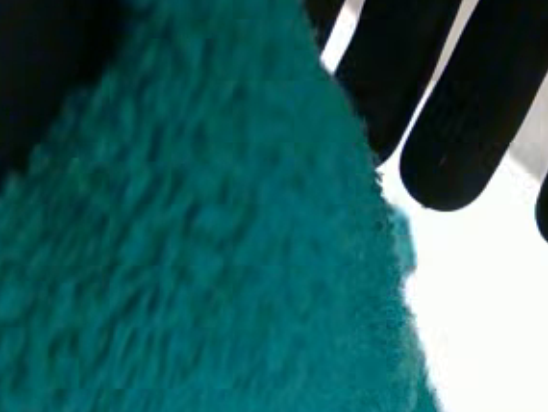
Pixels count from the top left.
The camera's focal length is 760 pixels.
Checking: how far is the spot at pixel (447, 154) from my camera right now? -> Roughly 5.1 inches
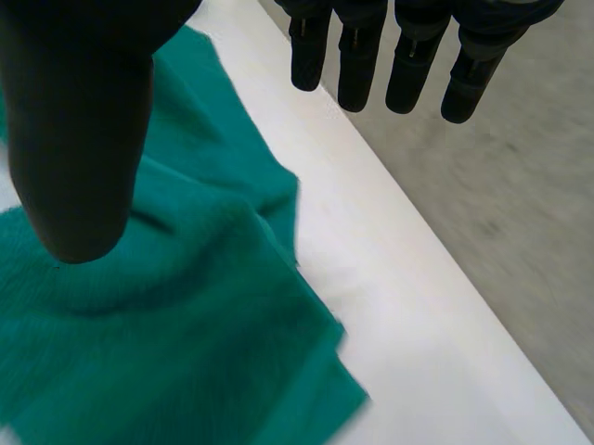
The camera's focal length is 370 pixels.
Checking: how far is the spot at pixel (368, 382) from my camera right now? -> Roughly 11.6 inches
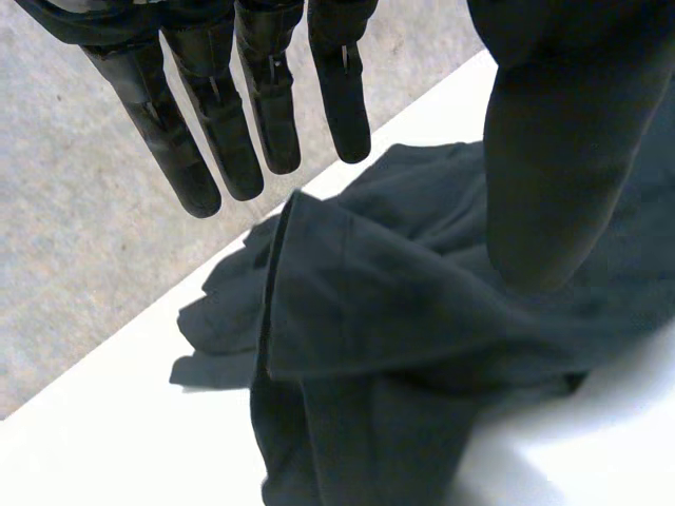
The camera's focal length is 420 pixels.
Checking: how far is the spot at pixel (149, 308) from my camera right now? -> Roughly 26.7 inches
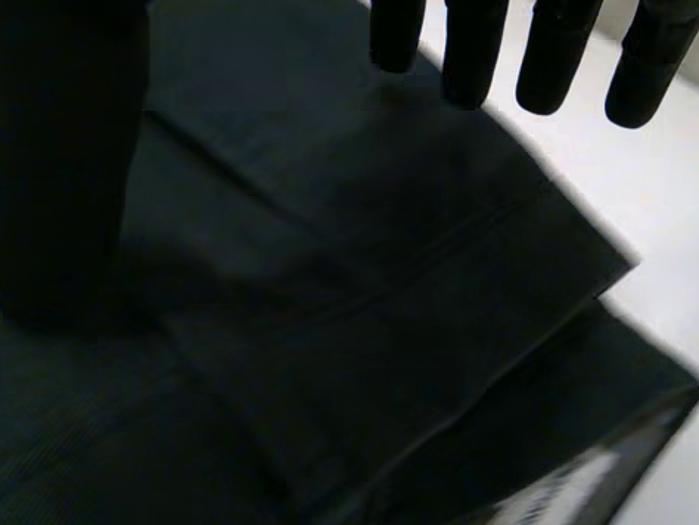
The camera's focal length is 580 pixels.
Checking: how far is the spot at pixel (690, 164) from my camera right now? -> Roughly 15.8 inches
